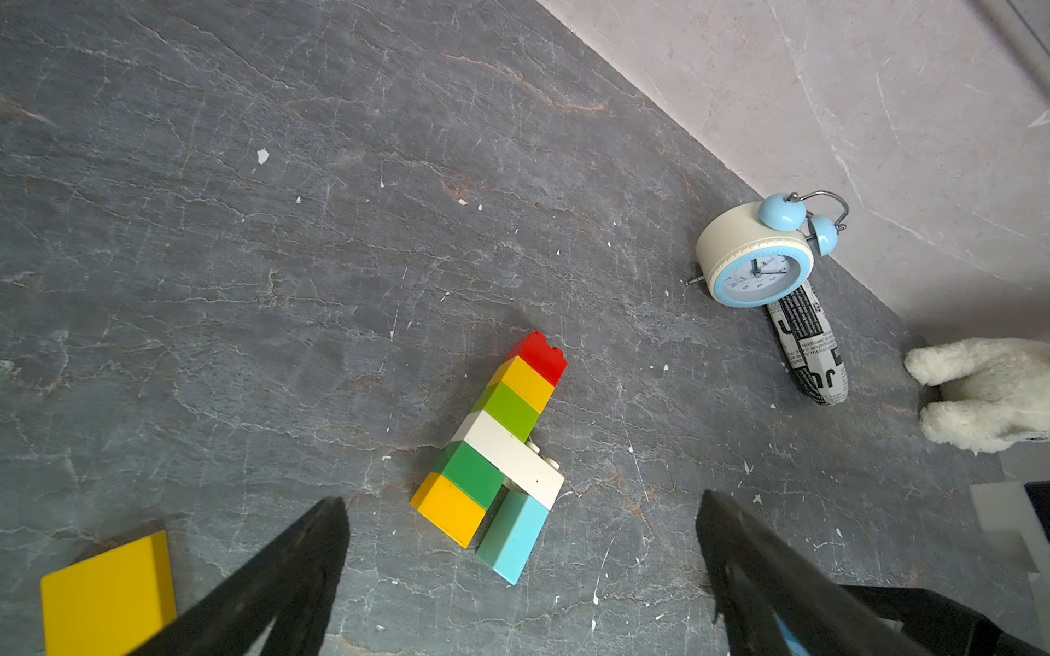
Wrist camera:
To get to the spot where the light blue brick seen at (x=513, y=536) is, the newsprint-patterned roll seen at (x=810, y=346) should go, by the camera's axes, 12 inches to the left, 3 inches down and 7 inches back.
Carrying the long white brick seen at (x=512, y=457) to the alarm clock means a horizontal move to the right in the frame.
Pushing the newsprint-patterned roll to the long white brick seen at (x=512, y=457) moves it, in depth from the camera, closer
For the newsprint-patterned roll to get to the loose yellow brick seen at (x=108, y=596), it must be dragged across the image to the left.
To place the alarm clock at the red brick seen at (x=543, y=357), the robot would have to move it horizontally to the left in the image.
